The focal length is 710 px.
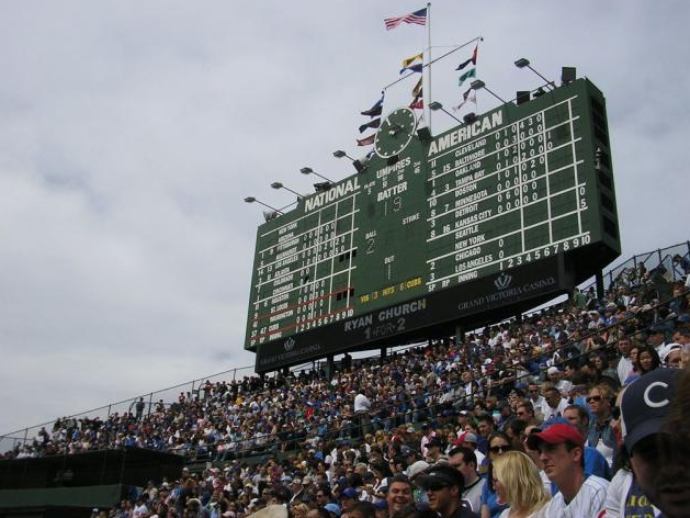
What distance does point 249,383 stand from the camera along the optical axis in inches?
1067

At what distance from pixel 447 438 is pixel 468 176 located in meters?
11.6

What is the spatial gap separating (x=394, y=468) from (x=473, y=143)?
13.5 metres

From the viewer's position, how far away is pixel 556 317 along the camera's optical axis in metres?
17.6

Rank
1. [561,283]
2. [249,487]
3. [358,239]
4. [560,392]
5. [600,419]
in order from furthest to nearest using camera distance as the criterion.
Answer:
1. [358,239]
2. [561,283]
3. [249,487]
4. [560,392]
5. [600,419]

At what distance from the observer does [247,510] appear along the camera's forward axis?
37.8ft

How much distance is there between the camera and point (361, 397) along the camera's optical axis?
17558 millimetres

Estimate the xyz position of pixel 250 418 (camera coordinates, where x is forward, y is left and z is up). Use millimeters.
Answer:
(22435, 2974, -5032)

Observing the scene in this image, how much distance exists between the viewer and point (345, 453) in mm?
12174

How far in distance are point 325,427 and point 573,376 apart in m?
10.1

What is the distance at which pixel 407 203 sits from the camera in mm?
22137

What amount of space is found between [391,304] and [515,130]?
627 centimetres

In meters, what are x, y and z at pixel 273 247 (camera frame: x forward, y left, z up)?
(27.22, 2.73, 0.44)

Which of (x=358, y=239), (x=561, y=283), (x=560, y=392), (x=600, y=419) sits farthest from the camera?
(x=358, y=239)

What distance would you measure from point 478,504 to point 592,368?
4535mm

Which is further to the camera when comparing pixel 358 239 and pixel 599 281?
pixel 358 239

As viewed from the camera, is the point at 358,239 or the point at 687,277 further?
the point at 358,239

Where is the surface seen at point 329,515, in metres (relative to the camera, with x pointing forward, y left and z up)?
(6.81, 0.15, -2.45)

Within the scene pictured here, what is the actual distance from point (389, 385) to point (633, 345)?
11251mm

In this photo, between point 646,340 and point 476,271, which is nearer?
point 646,340

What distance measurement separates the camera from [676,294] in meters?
10.5

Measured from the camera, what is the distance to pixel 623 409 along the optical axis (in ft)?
5.48

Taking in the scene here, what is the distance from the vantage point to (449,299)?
65.5ft
